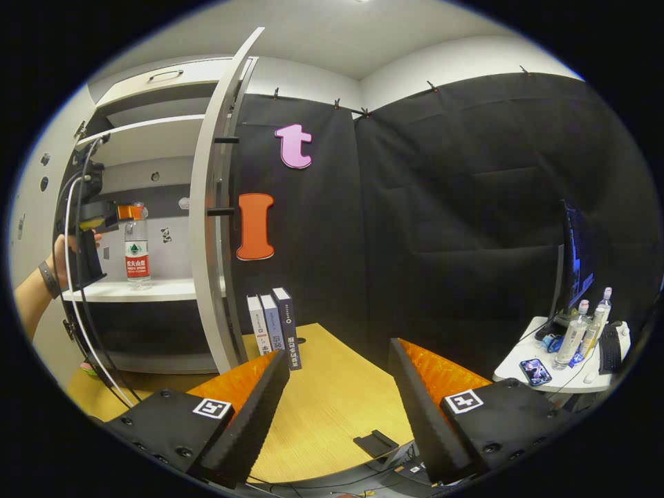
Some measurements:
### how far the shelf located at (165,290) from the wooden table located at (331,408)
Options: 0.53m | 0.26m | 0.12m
0.53m

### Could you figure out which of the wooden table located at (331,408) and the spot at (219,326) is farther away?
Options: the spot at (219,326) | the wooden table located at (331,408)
the wooden table located at (331,408)

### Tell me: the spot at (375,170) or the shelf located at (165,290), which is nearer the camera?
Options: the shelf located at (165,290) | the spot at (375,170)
the shelf located at (165,290)

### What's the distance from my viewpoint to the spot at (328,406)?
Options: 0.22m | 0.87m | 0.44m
0.44m

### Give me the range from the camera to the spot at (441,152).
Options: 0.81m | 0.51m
0.81m

